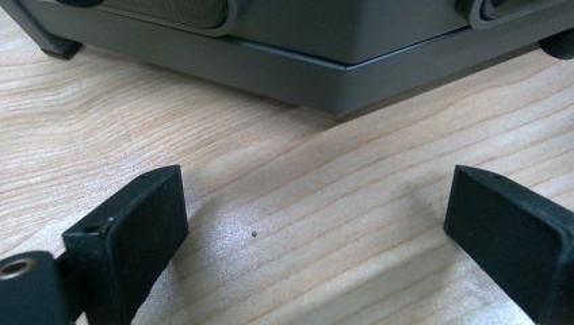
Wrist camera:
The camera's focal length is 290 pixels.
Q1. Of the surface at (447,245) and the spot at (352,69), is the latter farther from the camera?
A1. Nope

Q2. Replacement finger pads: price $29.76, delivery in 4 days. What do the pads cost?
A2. $29.76

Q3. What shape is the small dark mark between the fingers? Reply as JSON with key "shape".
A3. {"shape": "round"}

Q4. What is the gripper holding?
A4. Nothing

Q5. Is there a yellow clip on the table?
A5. No, there is no yellow clip in view.

